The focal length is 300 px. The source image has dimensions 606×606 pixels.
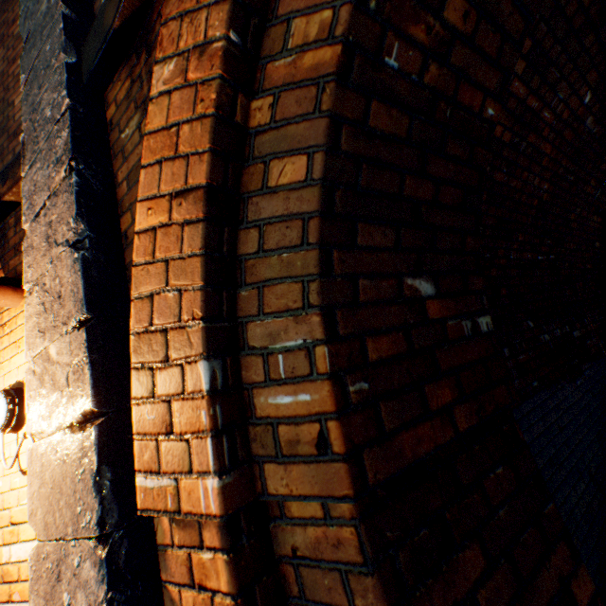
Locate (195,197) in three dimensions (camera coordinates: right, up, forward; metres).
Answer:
(-0.31, 0.31, 0.88)

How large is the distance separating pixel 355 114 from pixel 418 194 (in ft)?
1.12

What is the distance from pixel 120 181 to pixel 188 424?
1.35 m

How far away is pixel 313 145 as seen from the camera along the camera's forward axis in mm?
779

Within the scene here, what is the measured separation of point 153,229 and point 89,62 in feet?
4.70

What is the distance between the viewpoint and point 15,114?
2617mm

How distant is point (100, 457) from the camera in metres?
1.07

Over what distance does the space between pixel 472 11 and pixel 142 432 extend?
1.64 metres

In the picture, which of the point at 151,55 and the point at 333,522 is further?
the point at 151,55

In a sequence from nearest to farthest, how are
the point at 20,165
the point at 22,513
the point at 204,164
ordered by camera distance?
the point at 204,164 < the point at 22,513 < the point at 20,165

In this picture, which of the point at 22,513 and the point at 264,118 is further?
the point at 22,513

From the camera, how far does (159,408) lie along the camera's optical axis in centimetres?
92

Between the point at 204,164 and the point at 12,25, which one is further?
the point at 12,25

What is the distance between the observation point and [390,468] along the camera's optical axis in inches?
30.0

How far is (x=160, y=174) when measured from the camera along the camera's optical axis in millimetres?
998

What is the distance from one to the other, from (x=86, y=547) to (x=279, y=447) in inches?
33.5

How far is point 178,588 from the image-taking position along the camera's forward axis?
86cm

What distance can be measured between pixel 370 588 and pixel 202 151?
117cm

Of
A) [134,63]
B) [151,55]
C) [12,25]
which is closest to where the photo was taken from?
[151,55]

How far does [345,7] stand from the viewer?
0.72 metres

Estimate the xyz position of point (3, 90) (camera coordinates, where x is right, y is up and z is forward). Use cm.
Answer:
(-279, 198, 282)

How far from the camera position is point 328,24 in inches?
29.5

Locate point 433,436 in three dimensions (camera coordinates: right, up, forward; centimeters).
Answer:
(38, -39, 87)
